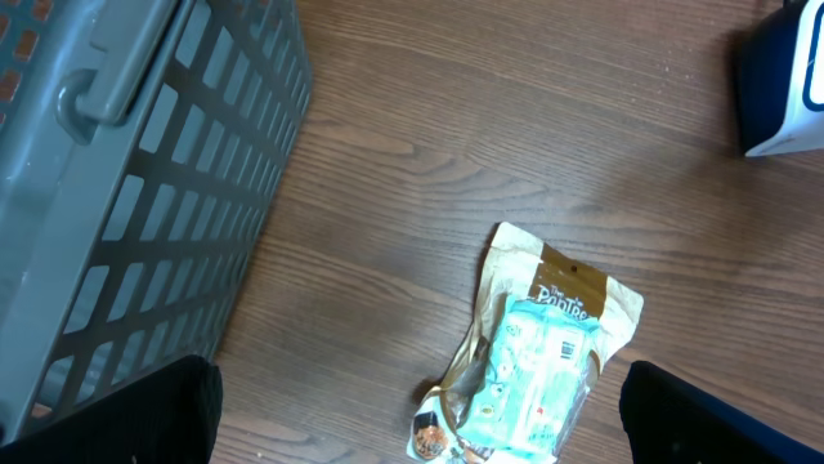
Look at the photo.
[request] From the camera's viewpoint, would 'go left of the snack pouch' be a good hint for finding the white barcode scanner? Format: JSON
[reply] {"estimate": "no"}
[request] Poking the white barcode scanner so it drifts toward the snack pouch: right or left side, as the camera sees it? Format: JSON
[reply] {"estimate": "right"}
